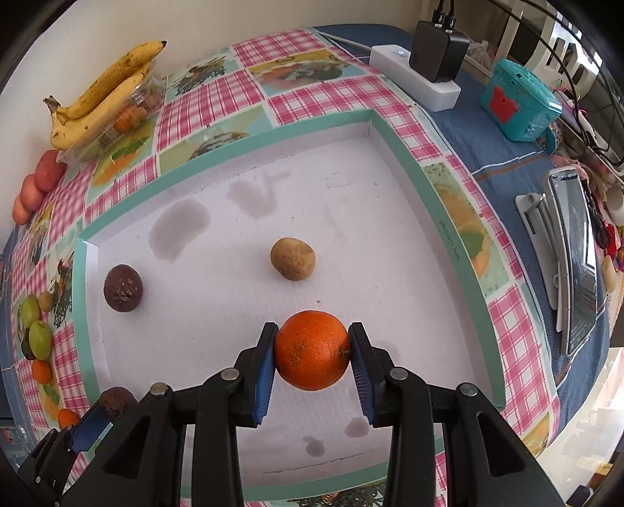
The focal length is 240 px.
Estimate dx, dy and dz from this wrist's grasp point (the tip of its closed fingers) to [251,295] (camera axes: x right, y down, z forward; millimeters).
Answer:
(-39, -19, 20)

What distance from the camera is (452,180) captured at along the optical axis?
0.538 feet

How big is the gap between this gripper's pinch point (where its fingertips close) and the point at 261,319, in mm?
36

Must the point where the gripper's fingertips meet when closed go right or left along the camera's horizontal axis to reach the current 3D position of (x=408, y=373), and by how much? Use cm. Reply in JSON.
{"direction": "right", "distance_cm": 3.4}

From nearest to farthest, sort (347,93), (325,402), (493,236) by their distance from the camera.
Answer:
(325,402) → (493,236) → (347,93)

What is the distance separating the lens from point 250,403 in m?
0.07

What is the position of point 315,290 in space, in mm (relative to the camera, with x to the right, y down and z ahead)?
(3, 14, 147)

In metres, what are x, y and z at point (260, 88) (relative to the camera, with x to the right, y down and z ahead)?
(-0.054, -0.190, 0.198)

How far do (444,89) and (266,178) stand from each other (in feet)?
0.68

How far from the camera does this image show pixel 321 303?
0.475 feet

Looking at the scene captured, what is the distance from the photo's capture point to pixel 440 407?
0.207ft

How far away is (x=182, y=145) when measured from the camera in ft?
0.61

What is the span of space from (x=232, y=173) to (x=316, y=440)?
0.20 metres

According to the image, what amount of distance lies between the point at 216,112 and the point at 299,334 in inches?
8.94

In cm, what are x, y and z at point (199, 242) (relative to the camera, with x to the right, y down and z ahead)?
(-8.2, -1.9, 16.2)

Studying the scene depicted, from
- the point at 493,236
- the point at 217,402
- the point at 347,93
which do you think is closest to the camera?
the point at 217,402

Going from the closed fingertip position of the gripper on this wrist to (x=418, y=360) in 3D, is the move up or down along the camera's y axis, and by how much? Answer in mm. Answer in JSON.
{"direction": "down", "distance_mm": 21}

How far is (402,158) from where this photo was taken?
0.481 ft

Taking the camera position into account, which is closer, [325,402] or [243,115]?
[325,402]

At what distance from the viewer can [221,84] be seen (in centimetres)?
22.1

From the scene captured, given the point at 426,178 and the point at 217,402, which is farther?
the point at 426,178

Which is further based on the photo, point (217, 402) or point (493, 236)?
point (493, 236)

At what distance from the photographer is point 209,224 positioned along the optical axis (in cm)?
16.5

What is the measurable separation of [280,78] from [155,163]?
0.531ft

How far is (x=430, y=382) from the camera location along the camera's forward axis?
0.416 feet

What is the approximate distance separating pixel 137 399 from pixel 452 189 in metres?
0.31

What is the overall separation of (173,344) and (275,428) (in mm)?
91
